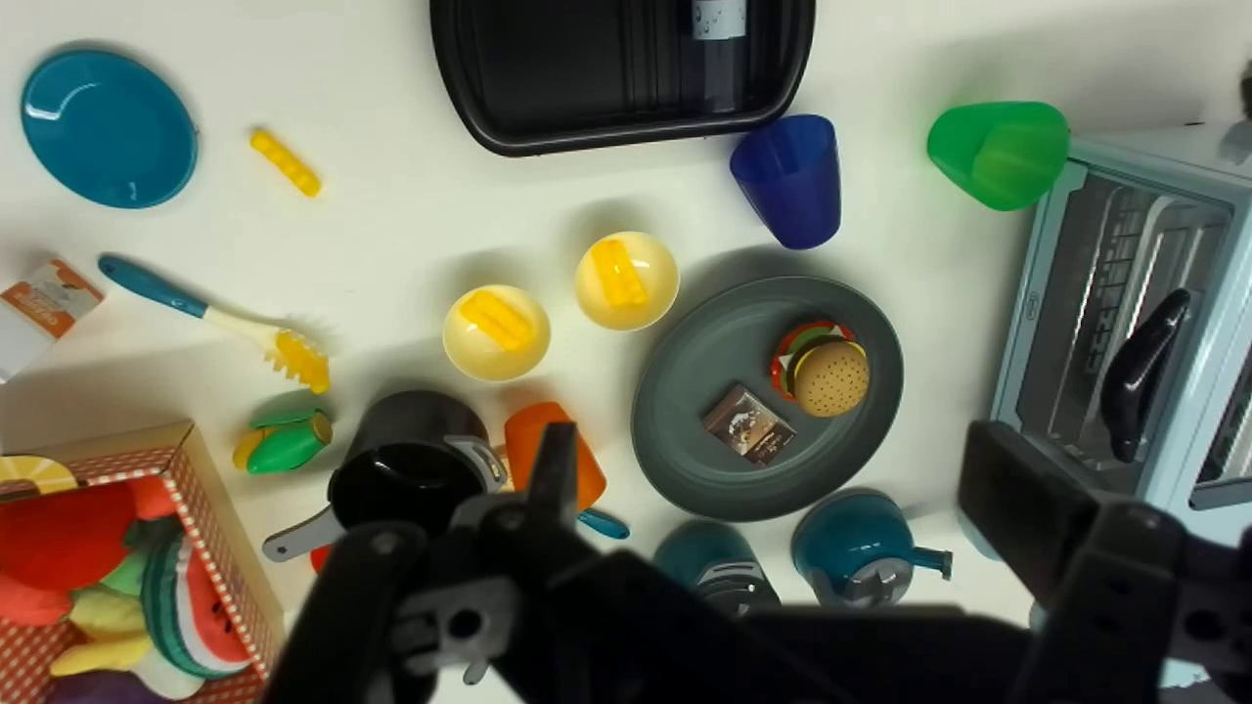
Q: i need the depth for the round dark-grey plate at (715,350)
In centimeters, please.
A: 62.7 cm
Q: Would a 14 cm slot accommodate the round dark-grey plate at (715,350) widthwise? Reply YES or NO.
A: NO
